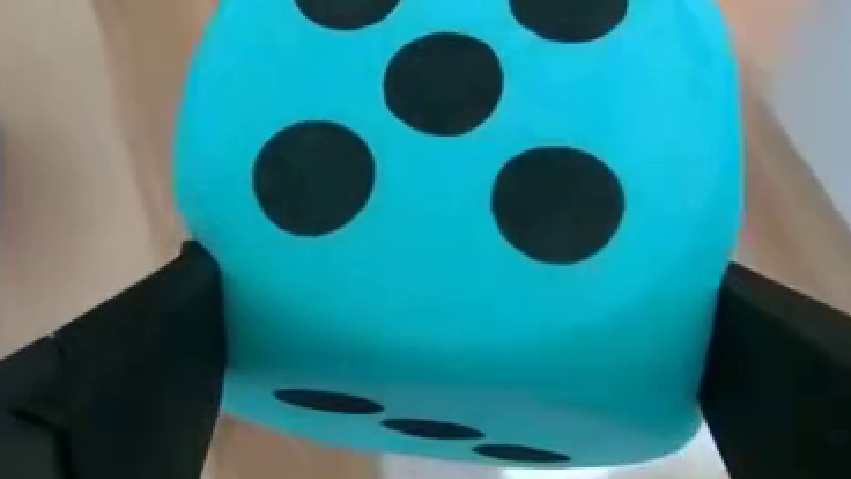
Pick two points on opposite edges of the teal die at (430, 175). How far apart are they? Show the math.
Physical size ≈ 6.9 cm
Endpoints: (179, 156), (737, 199)
Size in pixels = √((737 - 179)² + (199 - 156)²) = 560 px
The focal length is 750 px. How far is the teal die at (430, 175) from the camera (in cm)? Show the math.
Distance from the camera = focal length × physical size / size in pixels = 750 × 6.9 / 560 = 9.2 cm
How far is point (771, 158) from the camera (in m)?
0.26
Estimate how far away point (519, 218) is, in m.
0.09
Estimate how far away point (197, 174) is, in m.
0.10
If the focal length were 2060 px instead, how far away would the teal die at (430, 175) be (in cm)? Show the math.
Distance from the camera = focal length × physical size / size in pixels = 2060 × 6.9 / 560 = 25.4 cm
